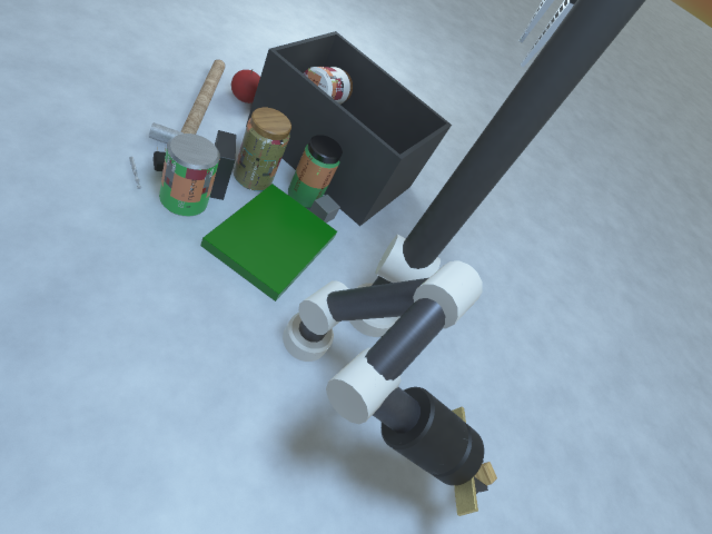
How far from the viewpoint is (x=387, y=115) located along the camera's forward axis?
39.38 inches

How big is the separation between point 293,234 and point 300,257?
1.89 inches

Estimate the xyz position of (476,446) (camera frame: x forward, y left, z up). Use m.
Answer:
(0.552, -0.135, -0.200)

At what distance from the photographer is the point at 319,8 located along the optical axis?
55.26 inches

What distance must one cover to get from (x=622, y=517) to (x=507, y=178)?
2.567ft

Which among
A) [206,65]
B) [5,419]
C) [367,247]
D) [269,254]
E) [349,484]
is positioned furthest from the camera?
[206,65]

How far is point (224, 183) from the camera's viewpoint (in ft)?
2.62

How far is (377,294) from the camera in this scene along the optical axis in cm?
57.1

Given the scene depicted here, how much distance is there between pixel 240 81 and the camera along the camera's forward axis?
96.4cm

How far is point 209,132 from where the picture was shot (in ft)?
3.00

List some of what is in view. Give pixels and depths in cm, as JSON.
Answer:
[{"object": "can", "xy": [188, 174], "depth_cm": 70.6}, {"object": "box", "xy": [269, 240], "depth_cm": 78.9}, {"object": "jar", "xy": [315, 169], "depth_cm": 82.4}]

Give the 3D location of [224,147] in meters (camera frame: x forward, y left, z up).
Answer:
(0.771, 0.205, 0.186)

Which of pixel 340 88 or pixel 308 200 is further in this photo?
pixel 340 88

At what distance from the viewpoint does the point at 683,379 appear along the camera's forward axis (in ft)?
3.42

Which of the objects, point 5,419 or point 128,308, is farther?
point 128,308

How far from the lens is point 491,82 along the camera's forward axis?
1.57m

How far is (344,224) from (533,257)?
453 millimetres

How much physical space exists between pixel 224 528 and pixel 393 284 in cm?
32.8
